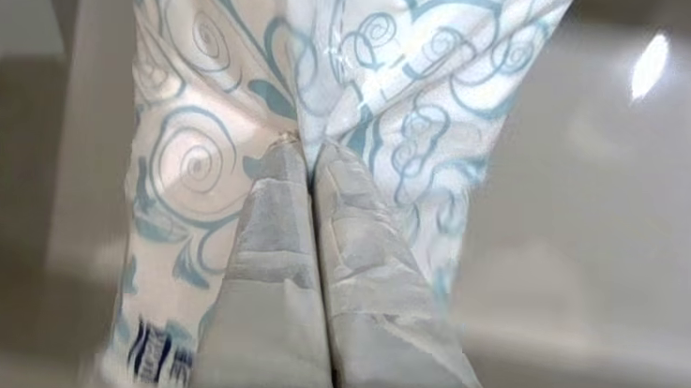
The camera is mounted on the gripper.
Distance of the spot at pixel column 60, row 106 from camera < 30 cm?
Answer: no
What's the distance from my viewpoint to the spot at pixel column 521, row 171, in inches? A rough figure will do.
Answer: 19 in
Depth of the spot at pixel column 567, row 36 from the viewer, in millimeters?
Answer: 470 mm
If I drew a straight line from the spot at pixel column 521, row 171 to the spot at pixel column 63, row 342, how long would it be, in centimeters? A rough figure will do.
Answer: 35 cm
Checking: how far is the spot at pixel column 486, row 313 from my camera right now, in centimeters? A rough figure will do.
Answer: 50 cm
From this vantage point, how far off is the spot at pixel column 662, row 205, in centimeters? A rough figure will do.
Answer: 50 cm
